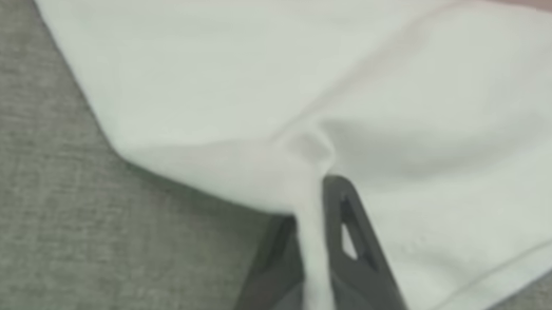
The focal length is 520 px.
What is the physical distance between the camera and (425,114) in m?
0.117

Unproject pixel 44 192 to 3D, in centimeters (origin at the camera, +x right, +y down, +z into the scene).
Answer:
(-4.3, 0.7, 10.2)

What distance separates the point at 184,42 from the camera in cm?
12.4

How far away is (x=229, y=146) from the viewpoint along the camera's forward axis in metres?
0.112

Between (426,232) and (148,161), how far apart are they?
0.196 feet

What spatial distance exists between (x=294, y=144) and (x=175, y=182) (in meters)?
0.026

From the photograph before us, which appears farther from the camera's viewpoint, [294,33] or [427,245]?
[294,33]

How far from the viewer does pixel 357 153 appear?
112mm

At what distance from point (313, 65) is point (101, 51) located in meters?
0.048

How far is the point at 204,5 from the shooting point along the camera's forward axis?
12.7 cm

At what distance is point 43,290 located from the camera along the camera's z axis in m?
0.094

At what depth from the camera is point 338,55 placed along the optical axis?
12.7 centimetres

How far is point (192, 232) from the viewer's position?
10.1 cm

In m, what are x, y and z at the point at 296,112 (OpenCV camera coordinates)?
(0.005, -0.010, 0.118)

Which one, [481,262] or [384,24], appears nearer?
[481,262]

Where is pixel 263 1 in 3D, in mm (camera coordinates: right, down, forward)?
(-3, -38, 130)

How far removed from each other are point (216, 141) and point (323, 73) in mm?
31

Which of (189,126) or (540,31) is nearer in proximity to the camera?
(189,126)

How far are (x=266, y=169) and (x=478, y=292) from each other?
0.052 metres

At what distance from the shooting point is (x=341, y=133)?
0.113m
